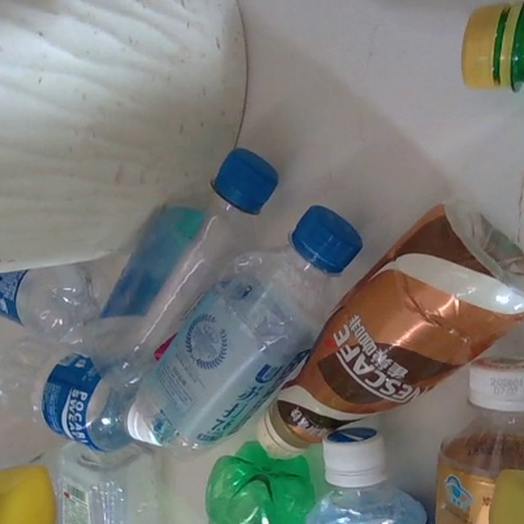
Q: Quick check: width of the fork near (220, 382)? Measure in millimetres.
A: The camera can't see the fork from here.
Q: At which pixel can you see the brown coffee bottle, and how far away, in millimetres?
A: (412, 330), 200 millimeters
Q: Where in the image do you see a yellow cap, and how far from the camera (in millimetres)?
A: (484, 47), 190 millimeters
